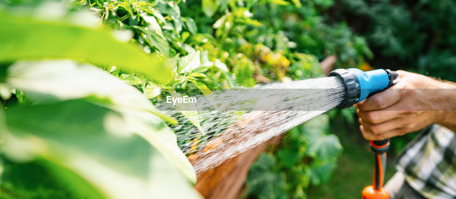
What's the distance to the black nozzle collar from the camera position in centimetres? 45.1 cm
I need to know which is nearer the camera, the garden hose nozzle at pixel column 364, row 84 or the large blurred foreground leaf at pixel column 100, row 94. the large blurred foreground leaf
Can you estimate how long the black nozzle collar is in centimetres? 5.7 cm
